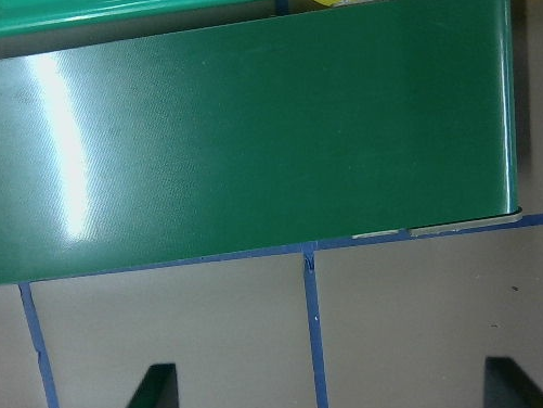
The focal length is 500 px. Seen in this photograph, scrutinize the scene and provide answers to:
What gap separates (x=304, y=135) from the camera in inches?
12.95

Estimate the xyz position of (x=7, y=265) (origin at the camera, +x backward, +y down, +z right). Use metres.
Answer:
(-0.358, 0.042, -0.183)

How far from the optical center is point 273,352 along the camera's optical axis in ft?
1.50

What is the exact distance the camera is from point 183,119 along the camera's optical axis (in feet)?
1.08

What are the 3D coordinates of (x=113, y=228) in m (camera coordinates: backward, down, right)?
(-0.349, 0.017, -0.108)

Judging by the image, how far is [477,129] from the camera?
323mm

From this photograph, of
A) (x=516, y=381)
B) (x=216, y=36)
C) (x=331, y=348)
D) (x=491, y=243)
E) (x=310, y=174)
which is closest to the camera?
(x=516, y=381)

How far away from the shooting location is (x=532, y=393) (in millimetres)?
121

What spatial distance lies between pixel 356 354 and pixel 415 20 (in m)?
0.29

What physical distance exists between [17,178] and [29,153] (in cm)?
1.9

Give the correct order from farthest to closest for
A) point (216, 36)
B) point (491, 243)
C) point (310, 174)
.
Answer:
point (491, 243)
point (310, 174)
point (216, 36)

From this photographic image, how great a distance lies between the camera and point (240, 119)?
32.8 centimetres

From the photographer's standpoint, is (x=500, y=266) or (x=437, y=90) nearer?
(x=437, y=90)

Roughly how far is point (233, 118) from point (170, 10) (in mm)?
93

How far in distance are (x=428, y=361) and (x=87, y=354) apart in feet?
1.01

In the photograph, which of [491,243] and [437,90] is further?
[491,243]

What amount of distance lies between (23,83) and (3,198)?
7.9 centimetres

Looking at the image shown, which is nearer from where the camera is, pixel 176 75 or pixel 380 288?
pixel 176 75

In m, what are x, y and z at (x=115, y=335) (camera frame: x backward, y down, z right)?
(-0.455, 0.116, -0.138)

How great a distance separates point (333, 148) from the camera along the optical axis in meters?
0.33

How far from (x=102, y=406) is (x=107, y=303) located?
107 mm

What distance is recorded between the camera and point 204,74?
0.32 meters

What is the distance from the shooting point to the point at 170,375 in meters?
0.14
